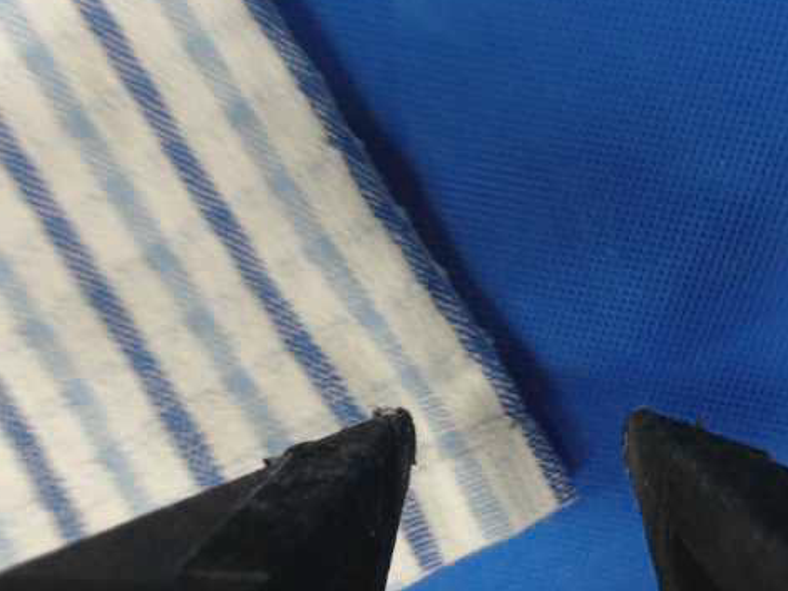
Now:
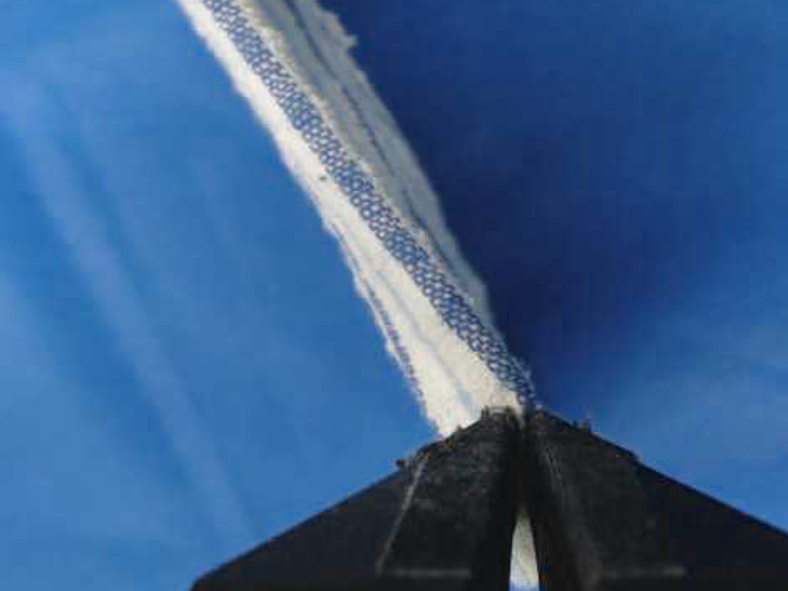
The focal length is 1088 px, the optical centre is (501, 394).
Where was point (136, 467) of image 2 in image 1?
out of view
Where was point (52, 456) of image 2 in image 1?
out of view
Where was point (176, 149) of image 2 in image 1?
out of view
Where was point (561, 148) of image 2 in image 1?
out of view
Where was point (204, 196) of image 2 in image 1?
out of view
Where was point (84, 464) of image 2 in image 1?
out of view
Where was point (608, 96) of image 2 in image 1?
out of view
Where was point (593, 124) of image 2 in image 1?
out of view
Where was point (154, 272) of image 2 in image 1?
out of view
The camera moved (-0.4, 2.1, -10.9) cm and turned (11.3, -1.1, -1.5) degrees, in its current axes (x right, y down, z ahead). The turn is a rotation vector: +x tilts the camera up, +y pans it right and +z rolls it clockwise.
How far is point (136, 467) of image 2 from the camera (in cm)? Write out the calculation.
Same point in image 1: out of view, so can't triangulate
Depth ≈ 31.0 cm
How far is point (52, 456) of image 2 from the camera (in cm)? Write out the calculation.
Same point in image 1: out of view, so can't triangulate
Depth ≈ 31.3 cm
